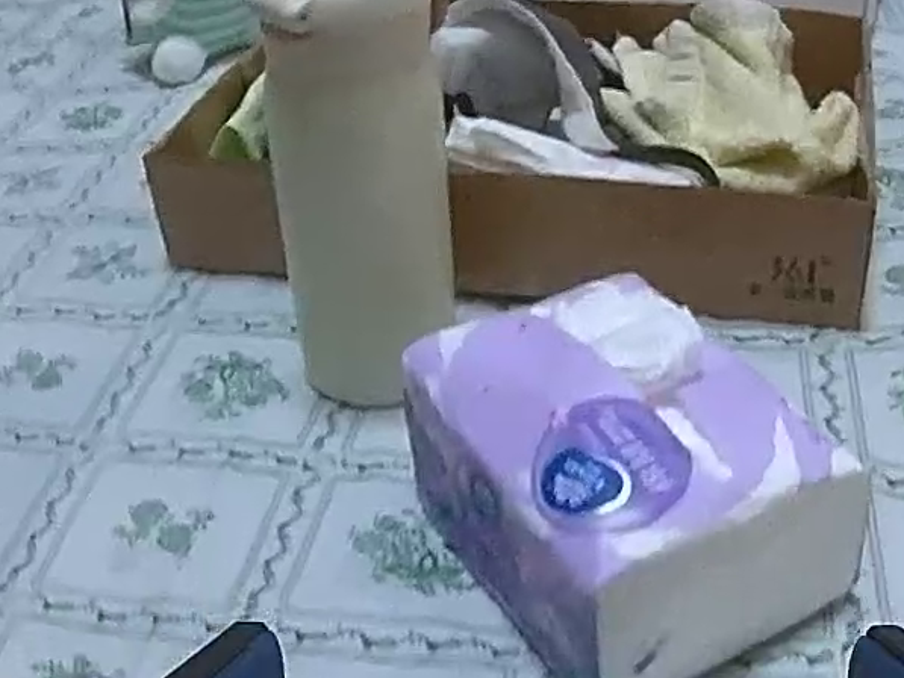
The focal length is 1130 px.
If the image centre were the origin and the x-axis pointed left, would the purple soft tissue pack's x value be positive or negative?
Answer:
Negative.
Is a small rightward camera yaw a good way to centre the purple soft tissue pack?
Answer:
Yes.
